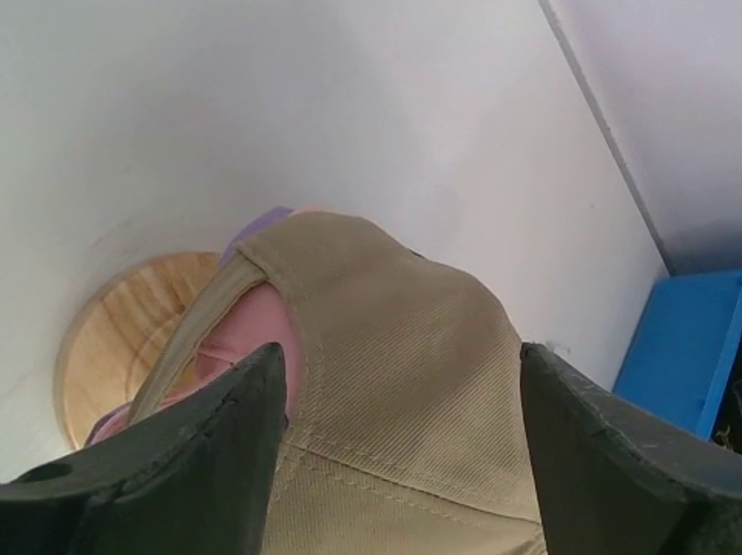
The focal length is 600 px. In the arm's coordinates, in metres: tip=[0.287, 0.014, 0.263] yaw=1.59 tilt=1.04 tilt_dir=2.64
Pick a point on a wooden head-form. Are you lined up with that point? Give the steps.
Wooden head-form: at (114, 346)
Where the gripper would land if lowered straight down: (324, 344)
Gap right in the image ≈ -0.008 m
Gap up in the image ≈ -0.019 m
Image right, in the arm's axes = (cos(yaw), sin(yaw)) = (cos(1.59), sin(1.59)) = (-0.019, 1.000)
Image up, in the arm's axes = (-sin(yaw), cos(yaw)) = (-1.000, -0.019)
Move = gap right * image right + gap up * image up = -0.008 * (-0.019, 1.000) + (-0.019) * (-1.000, -0.019) = (0.019, -0.008) m
New position = tip + move = (0.287, 0.014) + (0.019, -0.008) = (0.306, 0.006) m
Length of the move = sqrt(0.019^2 + (-0.008)^2) = 0.021 m
Lined up (within 0.02 m)? 0.021 >= 0.02, so no
